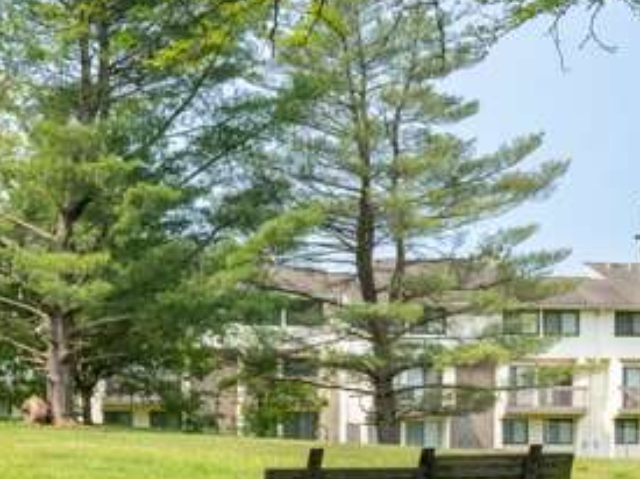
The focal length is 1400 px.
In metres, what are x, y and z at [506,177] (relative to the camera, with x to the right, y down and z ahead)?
(5.64, -1.89, 43.60)

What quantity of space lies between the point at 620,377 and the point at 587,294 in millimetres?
4280

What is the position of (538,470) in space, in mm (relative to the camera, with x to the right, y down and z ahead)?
(1483, 1581, 9804)

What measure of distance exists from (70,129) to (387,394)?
15.4m

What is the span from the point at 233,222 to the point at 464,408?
11074 millimetres

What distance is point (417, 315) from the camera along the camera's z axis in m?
40.8

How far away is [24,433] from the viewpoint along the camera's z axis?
28308 mm

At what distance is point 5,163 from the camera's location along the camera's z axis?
3467 centimetres

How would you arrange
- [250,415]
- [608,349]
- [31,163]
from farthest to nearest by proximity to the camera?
[608,349] > [250,415] > [31,163]

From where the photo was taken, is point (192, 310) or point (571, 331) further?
point (571, 331)

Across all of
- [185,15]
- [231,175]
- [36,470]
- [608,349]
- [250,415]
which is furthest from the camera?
[608,349]

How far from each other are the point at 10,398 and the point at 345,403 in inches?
812

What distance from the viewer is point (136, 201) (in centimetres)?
3353

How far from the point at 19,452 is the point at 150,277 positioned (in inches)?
519

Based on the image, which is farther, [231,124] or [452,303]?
[452,303]

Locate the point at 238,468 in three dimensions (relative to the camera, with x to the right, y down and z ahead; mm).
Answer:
(-1102, 3094, 18955)

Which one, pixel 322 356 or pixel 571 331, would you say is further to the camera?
pixel 571 331

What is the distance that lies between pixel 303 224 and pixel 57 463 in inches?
679

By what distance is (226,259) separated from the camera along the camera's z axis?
34.1 metres

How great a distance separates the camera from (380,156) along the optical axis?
43011 mm

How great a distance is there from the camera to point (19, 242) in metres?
36.0

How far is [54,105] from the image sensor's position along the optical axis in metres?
34.4

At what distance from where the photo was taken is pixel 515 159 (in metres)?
43.7
